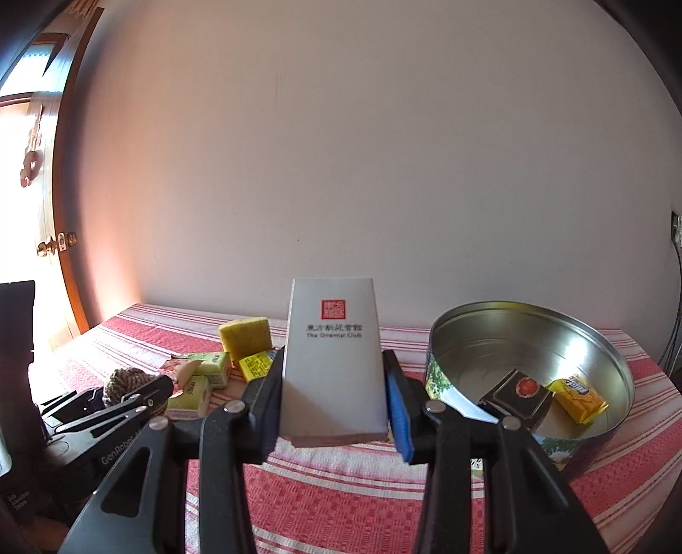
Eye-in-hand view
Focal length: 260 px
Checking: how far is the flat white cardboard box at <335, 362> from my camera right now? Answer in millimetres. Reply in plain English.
The camera is separated from the flat white cardboard box at <335, 362> by 100 mm.
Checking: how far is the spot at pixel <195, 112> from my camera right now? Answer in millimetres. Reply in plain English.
The camera is separated from the spot at pixel <195, 112> by 367 mm.
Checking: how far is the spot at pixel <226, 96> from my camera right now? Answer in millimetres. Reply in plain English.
The camera is separated from the spot at pixel <226, 96> by 343 mm.
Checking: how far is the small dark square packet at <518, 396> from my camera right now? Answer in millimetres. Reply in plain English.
The camera is separated from the small dark square packet at <518, 396> by 162 mm.
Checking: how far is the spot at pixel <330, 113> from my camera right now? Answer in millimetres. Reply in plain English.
The camera is separated from the spot at pixel <330, 113> by 323 mm.
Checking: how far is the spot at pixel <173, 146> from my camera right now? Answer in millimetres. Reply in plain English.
The camera is separated from the spot at pixel <173, 146> by 405 mm.
